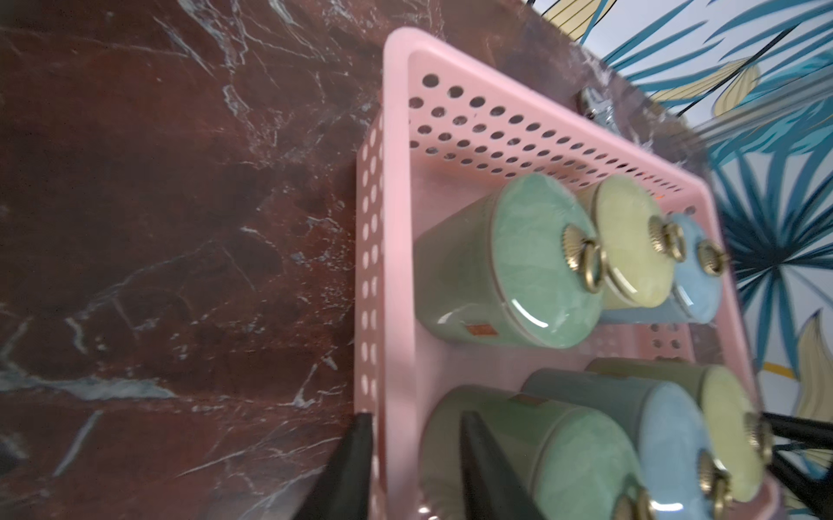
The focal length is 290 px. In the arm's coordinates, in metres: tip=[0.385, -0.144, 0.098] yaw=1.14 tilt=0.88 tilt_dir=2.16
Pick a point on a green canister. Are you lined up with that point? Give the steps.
Green canister: pixel (510, 262)
Going straight down, the gripper lands at: (416, 423)
Offset right in the picture ≈ 0.039 m
Offset up in the picture ≈ 0.053 m
Picture right, in the arm's axes = (cos(yaw), sin(yaw)) = (cos(1.14), sin(1.14)) = (0.418, 0.909)
Picture up, in the arm's axes = (-sin(yaw), cos(yaw)) = (-0.909, 0.418)
Move = offset right × picture right + offset up × picture up = 0.039 × (0.418, 0.909) + 0.053 × (-0.909, 0.418) = (-0.032, 0.058) m
New position = tip + move = (0.385, -0.144) + (-0.032, 0.058) = (0.353, -0.086) m
Distance to move = √((-0.032)² + 0.058²) = 0.066 m
Lined up (within 0.02 m)? 0.066 ≥ 0.02, so no
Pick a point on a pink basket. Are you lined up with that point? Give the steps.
Pink basket: pixel (464, 131)
Going straight down, the gripper lands at: (416, 423)
Offset right in the picture ≈ 0.052 m
Offset up in the picture ≈ 0.139 m
Picture right, in the arm's axes = (cos(yaw), sin(yaw)) = (cos(1.14), sin(1.14)) = (0.418, 0.909)
Picture up, in the arm's axes = (-sin(yaw), cos(yaw)) = (-0.909, 0.418)
Move = offset right × picture right + offset up × picture up = 0.052 × (0.418, 0.909) + 0.139 × (-0.909, 0.418) = (-0.105, 0.105) m
New position = tip + move = (0.385, -0.144) + (-0.105, 0.105) = (0.280, -0.039) m
Distance to move = √((-0.105)² + 0.105²) = 0.148 m
Lined up (within 0.02 m)? 0.148 ≥ 0.02, so no
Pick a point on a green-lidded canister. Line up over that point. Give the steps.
Green-lidded canister: pixel (643, 241)
Going straight down, the gripper lands at: (416, 423)
Offset right in the picture ≈ 0.139 m
Offset up in the picture ≈ 0.075 m
Picture right, in the arm's axes = (cos(yaw), sin(yaw)) = (cos(1.14), sin(1.14)) = (0.418, 0.909)
Picture up, in the arm's axes = (-sin(yaw), cos(yaw)) = (-0.909, 0.418)
Move = offset right × picture right + offset up × picture up = 0.139 × (0.418, 0.909) + 0.075 × (-0.909, 0.418) = (-0.010, 0.158) m
New position = tip + move = (0.385, -0.144) + (-0.010, 0.158) = (0.375, 0.014) m
Distance to move = √((-0.010)² + 0.158²) = 0.158 m
Lined up before moving (within 0.02 m)? 0.158 ≥ 0.02, so no
